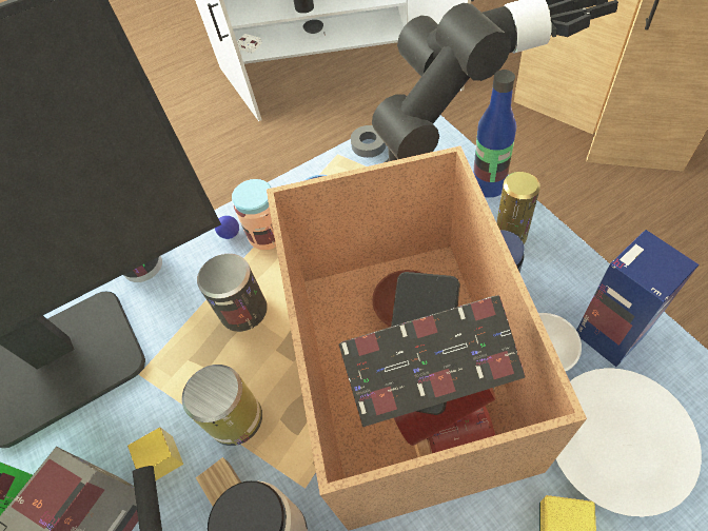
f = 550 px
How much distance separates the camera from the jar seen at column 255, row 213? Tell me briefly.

Close to 0.856 m.

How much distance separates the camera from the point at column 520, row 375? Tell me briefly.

Close to 0.560 m.

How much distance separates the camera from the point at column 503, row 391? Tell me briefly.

Close to 0.757 m.

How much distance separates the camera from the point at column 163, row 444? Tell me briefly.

Close to 0.731 m.

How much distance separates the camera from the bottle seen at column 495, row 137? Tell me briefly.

Close to 0.835 m.

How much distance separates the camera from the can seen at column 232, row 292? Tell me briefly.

Close to 0.770 m.

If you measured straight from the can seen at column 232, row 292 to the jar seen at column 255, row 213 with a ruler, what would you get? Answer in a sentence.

My estimate is 0.145 m.

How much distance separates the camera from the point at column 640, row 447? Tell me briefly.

0.694 m.

